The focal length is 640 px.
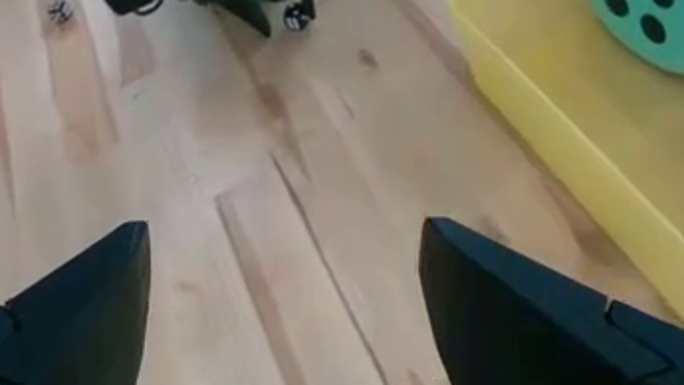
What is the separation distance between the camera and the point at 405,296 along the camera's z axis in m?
0.34

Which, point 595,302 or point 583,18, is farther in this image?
point 583,18

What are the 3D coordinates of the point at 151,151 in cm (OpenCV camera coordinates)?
(-12.8, -2.7, 42.1)

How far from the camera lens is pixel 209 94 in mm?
437

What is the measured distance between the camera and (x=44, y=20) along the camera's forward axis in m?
0.53

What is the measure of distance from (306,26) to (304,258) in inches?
6.94

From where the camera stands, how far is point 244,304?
0.35m

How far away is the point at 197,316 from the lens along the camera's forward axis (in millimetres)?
356

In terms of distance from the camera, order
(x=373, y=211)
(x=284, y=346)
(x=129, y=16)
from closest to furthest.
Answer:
1. (x=284, y=346)
2. (x=373, y=211)
3. (x=129, y=16)

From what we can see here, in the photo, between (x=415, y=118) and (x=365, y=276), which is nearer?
(x=365, y=276)

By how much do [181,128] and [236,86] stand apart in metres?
0.05

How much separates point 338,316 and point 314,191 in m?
0.08

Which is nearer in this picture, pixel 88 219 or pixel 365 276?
pixel 365 276

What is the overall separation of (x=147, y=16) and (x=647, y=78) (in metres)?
0.35

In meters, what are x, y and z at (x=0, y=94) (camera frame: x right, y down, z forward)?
(-0.277, -0.079, 0.489)

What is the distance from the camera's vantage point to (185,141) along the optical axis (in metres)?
0.42

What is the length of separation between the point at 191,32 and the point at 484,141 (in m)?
0.23

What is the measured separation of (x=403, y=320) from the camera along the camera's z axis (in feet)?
1.09

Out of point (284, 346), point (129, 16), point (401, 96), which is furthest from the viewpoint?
point (129, 16)

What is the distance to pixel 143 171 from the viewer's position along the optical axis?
1.358 ft

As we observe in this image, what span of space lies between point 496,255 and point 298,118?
32.3cm

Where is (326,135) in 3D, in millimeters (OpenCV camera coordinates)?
(-11, -35, 398)

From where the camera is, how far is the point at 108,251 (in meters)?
0.09
